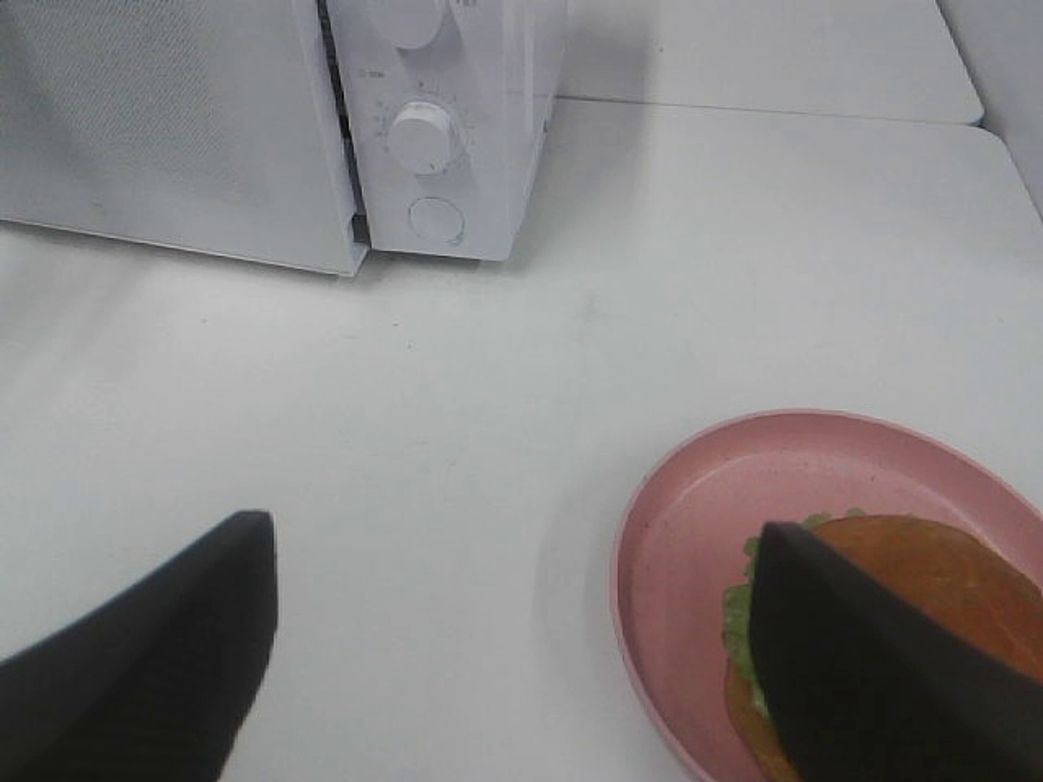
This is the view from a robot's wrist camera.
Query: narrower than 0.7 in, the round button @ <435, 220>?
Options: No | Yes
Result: No
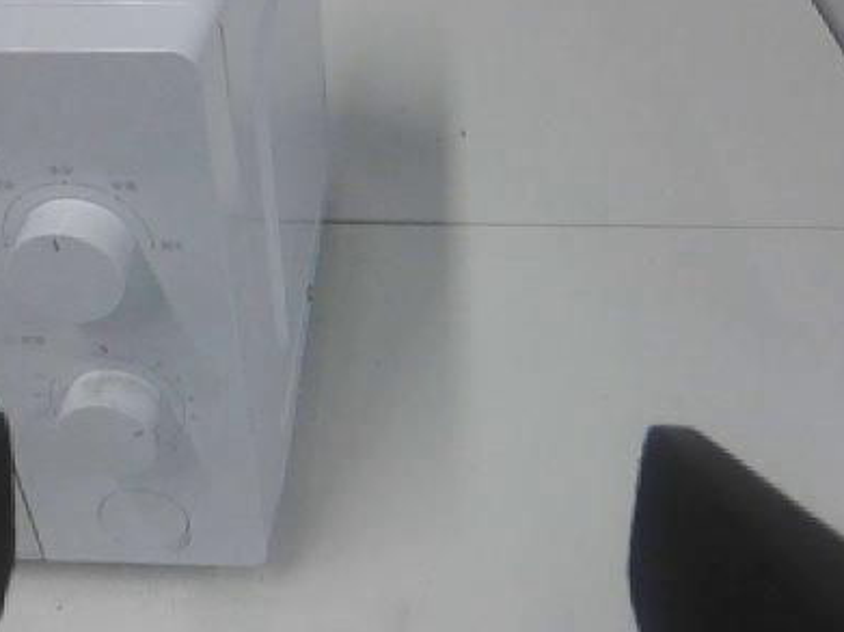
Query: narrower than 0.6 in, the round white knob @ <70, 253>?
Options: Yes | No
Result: No
